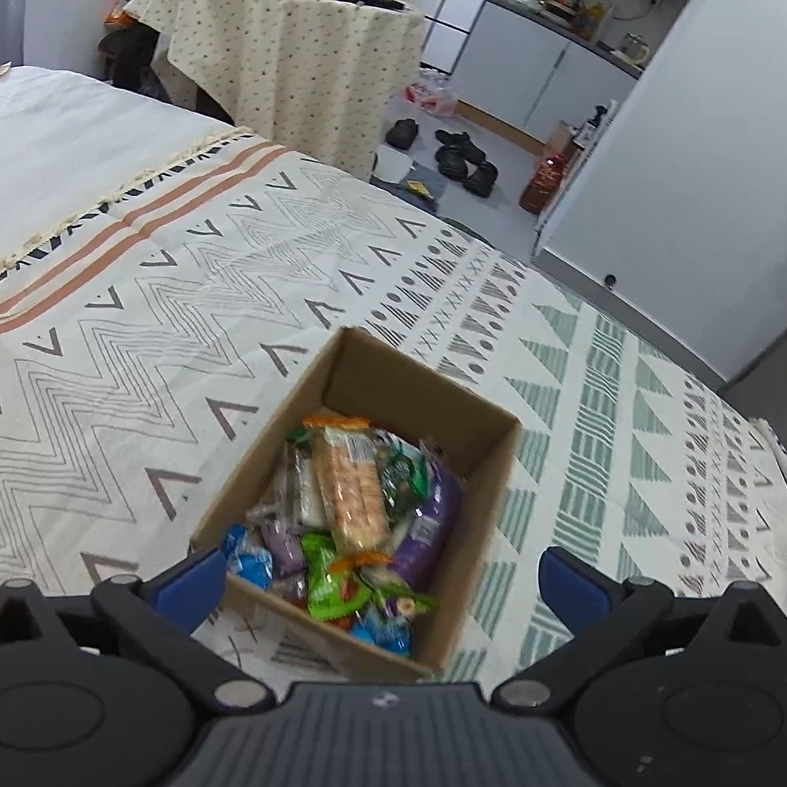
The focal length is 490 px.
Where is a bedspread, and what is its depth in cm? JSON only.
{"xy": [94, 340], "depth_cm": 38.1}
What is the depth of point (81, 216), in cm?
45.4
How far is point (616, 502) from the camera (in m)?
0.469
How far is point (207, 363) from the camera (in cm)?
40.2
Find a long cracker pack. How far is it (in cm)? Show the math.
Position in the image: (353, 487)
Edge pixels: (319, 490), (379, 480)
Size in pixels = sqrt((379 - 319)**2 + (490 - 480)**2) = 61 px
Real size ~ 3.9 cm
Distance from the camera = focal length * real size / size in pixels = 490 * 3.9 / 61 = 31.3 cm
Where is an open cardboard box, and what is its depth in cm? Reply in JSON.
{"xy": [417, 391], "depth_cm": 35.7}
